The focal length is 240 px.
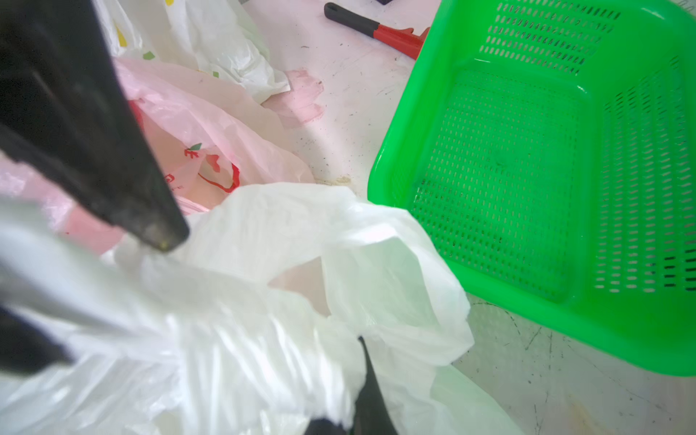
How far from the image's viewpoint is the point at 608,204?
0.26 metres

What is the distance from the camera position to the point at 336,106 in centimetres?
36.1

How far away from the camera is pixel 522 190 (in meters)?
0.29

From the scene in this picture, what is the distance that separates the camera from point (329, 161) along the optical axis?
12.89 inches

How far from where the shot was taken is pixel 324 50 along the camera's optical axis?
0.40 metres

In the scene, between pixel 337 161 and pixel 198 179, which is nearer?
pixel 198 179

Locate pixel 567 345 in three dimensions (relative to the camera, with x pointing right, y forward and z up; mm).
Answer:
(219, 238, -121)

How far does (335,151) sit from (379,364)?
277mm

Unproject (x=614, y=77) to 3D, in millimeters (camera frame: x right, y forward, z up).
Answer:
(340, 304, 158)

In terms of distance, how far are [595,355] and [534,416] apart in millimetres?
84

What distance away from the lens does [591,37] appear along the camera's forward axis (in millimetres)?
306

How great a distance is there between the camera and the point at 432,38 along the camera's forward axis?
26.1 centimetres

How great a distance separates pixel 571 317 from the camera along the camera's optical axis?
16.1 cm

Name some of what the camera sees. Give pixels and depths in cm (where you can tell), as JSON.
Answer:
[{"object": "pink bag", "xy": [211, 124], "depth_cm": 18.3}, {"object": "green mesh basket", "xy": [528, 169]}]

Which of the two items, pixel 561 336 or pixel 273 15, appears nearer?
pixel 561 336

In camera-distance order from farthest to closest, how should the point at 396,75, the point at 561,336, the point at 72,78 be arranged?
the point at 396,75
the point at 561,336
the point at 72,78

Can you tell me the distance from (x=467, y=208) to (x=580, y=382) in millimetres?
182

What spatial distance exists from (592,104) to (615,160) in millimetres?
101
